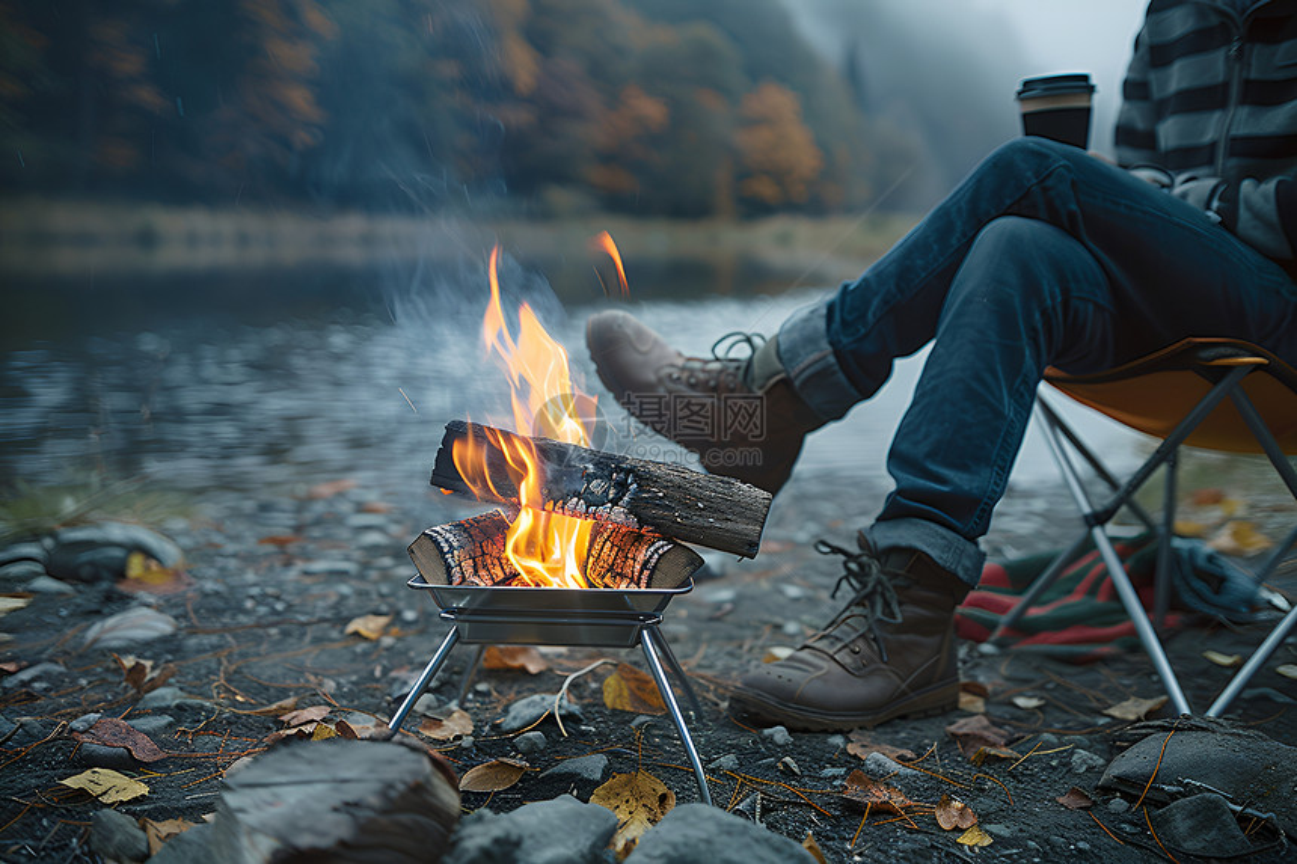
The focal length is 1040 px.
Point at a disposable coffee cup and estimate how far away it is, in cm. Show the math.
Position in the image: (1057, 107)
Edges: (1018, 89), (1089, 124)
Apparent size = √((1089 − 1018)² + (124 − 89)²) = 79 px
Physical size ≈ 10.4 cm
Distance from the camera = focal length × physical size ÷ apparent size = 1040 × 10.4 ÷ 79 = 136.9 cm
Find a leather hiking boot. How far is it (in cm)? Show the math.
Position in the image: (869, 650)
Edges: (769, 723), (959, 581)
Apparent size = √((959 − 769)² + (723 − 581)²) = 237 px
Physical size ≈ 28.2 cm
Distance from the camera = focal length × physical size ÷ apparent size = 1040 × 28.2 ÷ 237 = 123.7 cm
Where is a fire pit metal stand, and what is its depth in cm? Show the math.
Position in the image: (560, 631)
Edges: (409, 585), (683, 670)
Apparent size = √((683 − 409)² + (670 − 585)²) = 287 px
Physical size ≈ 27.9 cm
Distance from the camera = focal length × physical size ÷ apparent size = 1040 × 27.9 ÷ 287 = 101.1 cm
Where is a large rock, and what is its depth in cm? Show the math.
Position in the image: (106, 551)
Edges: (47, 558), (178, 546)
Apparent size = √((178 − 47)² + (558 − 546)²) = 132 px
Physical size ≈ 21.7 cm
Distance from the camera = focal length × physical size ÷ apparent size = 1040 × 21.7 ÷ 132 = 171.0 cm
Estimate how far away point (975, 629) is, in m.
1.607
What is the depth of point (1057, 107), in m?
1.368
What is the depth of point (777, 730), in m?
1.216
